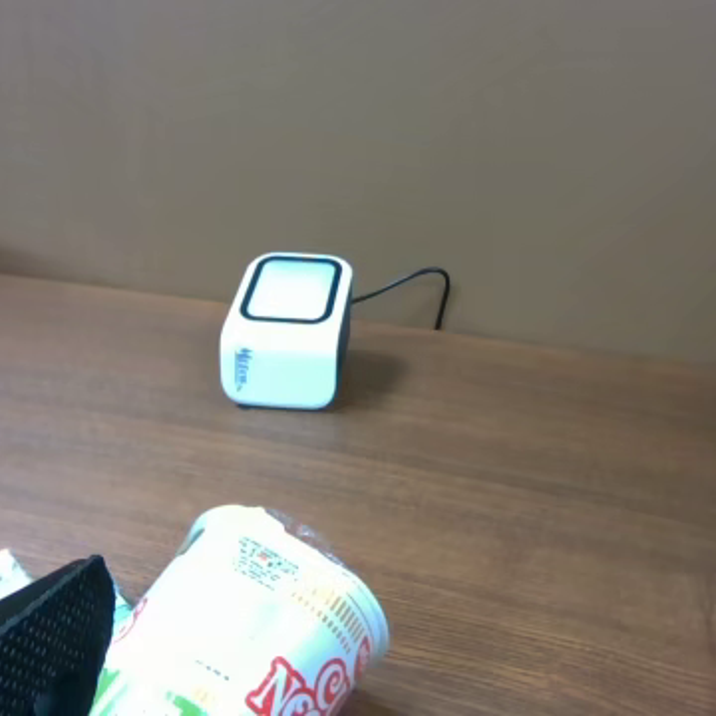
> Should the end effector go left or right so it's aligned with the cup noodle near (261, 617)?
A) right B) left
B
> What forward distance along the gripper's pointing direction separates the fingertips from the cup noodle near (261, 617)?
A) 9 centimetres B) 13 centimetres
A
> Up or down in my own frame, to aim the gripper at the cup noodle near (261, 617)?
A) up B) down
B
